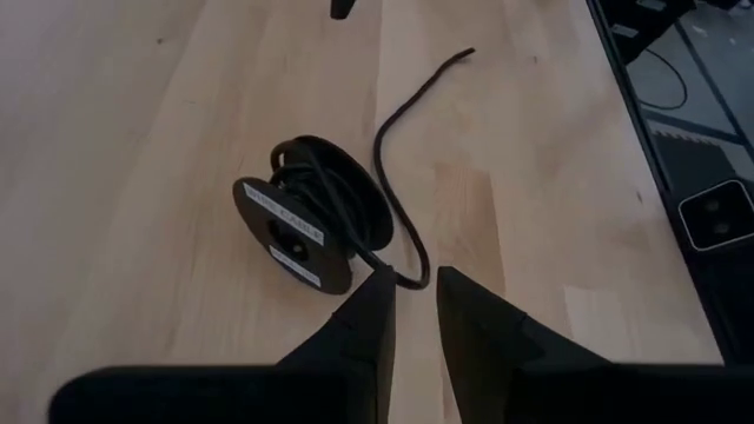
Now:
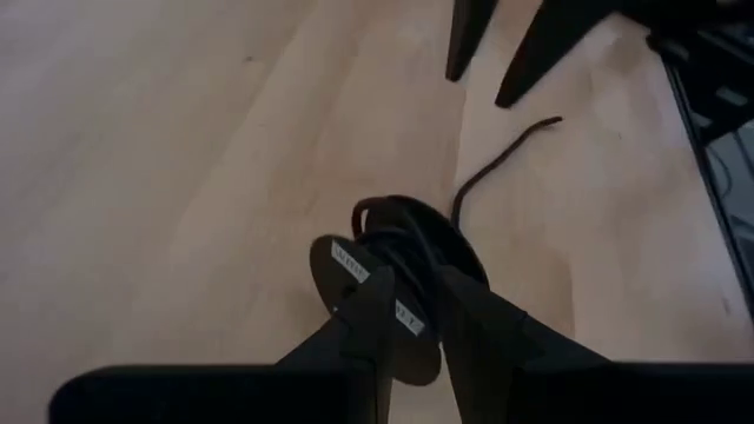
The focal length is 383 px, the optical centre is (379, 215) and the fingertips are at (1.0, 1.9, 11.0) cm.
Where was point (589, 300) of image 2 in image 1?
[511, 212]
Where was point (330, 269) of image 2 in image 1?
[250, 206]
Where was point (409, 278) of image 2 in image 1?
[313, 202]
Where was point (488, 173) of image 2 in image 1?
[407, 109]
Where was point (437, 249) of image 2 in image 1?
[342, 179]
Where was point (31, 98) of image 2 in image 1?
out of view
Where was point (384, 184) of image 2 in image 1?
[308, 127]
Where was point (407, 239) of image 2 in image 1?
[312, 173]
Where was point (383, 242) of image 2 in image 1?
[293, 177]
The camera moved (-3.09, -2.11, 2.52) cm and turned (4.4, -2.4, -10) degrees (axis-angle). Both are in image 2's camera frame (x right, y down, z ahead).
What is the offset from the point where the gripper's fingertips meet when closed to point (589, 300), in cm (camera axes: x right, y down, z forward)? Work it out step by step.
Match in image 1: (511, 212)
Lens distortion: small
With the camera's turn undone = (511, 212) rotated by (-4.4, 2.4, 10) degrees = (526, 266)
Shift in x = 526 − 589 = -63 px
Pixels from centre = 526 − 379 = 147 px
Depth = (focal length × move right − pixels from centre × move ahead) ÷ shift = (383 × (-3.09) − 147 × 2.52) ÷ (-63) = (-1183.47 − 370.44) ÷ (-63) = -1553.91 ÷ (-63) = 24.7 cm
Right of the camera ≈ 13.8 cm
Down from the camera ≈ 5.6 cm
From the fingertips = (right, down, depth) − fingertips = (13.8, 5.6, 24.7) − (1.0, 1.9, 11.0) = (12.8, 3.7, 13.7) cm
If I closed now, would that point be between the fingertips? no
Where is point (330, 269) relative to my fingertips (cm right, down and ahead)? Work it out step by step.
Match in image 1: (250, 206)
Lens distortion: small
With the camera's turn undone = (250, 206) rotated by (-4.4, 2.4, 10) degrees = (269, 215)
Shift in x = 269 − 330 = -61 px
Pixels from centre = 269 − 379 = -110 px
Depth = (focal length × move right − pixels from centre × move ahead) ÷ shift = (383 × (-3.09) − (-110) × 2.52) ÷ (-61) = (-1183.47 − (-277.2)) ÷ (-61) = -906.27 ÷ (-61) = 14.9 cm
Right of the camera = (x − centre x) × depth ÷ focal length = (330 − 379) × 14.9 ÷ 383 = -1.9 cm
Down from the camera = (y − centre y) × depth ÷ focal length = (269 − 215) × 14.9 ÷ 383 = 2.1 cm
From the fingertips = (right, down, depth) − fingertips = (-1.9, 2.1, 14.9) − (1.0, 1.9, 11.0) = (-2.9, 0.2, 3.9) cm
If I closed now, would that point be between the fingertips? no
